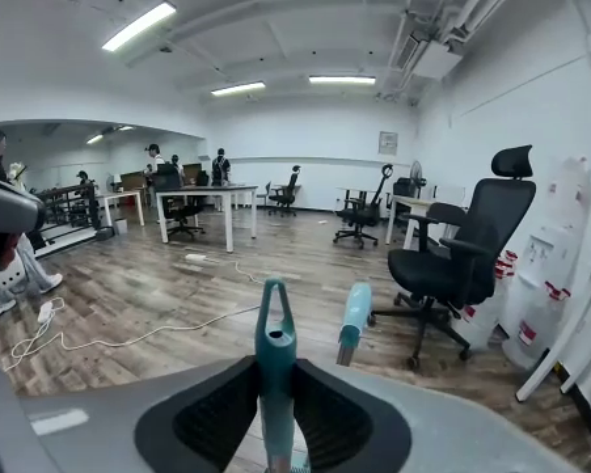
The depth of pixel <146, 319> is 1.0m.
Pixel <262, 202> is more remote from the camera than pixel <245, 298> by 4.3m.
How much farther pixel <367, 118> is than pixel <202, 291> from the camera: 3.1m.
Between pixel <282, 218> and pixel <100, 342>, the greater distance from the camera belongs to pixel <282, 218>.
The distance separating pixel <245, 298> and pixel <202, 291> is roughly 0.4m.
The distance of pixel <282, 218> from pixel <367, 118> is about 3.2m.
